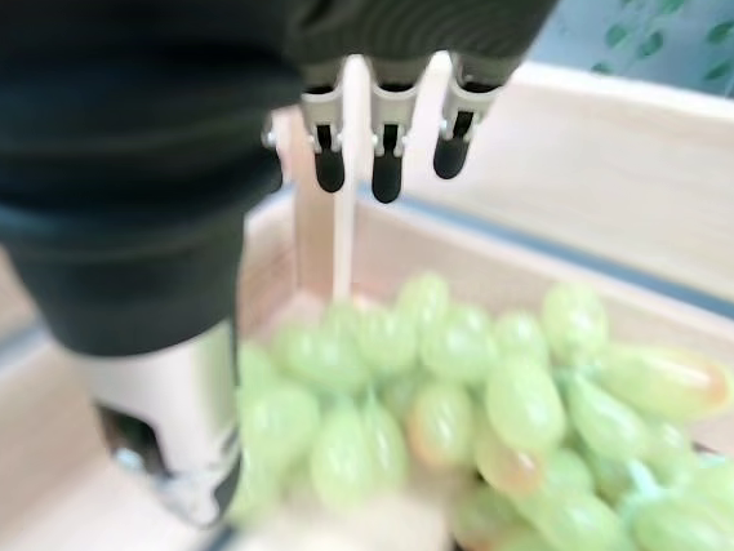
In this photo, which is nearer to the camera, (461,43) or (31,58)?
(31,58)

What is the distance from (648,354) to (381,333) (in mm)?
90

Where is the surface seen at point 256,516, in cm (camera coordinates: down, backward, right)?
(9.9, -16.3, -4.5)

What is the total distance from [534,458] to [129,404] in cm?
12.3

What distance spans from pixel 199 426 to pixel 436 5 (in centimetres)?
7.6

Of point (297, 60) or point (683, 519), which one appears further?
point (683, 519)

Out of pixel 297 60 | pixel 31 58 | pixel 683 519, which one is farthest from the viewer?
pixel 683 519

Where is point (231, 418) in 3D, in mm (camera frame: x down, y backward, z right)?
(27, -76, -26)

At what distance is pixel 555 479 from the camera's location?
0.136 m

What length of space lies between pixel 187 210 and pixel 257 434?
105 mm

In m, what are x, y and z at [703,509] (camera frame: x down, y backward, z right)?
(0.067, -0.123, 0.096)

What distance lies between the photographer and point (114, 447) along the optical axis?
0.221 ft

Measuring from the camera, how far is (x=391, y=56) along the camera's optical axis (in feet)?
0.224

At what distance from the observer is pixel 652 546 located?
125mm

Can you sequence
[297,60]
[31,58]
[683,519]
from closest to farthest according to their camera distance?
[31,58] → [297,60] → [683,519]

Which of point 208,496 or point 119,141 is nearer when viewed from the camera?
point 119,141

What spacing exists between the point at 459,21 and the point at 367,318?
0.395 feet

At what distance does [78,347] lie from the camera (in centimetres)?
5.7

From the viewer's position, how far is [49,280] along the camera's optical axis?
5.1cm

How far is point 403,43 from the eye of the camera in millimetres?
65

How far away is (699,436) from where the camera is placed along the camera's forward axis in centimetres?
20.4

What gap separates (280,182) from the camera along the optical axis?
0.062 metres

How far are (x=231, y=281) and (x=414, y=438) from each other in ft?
0.357
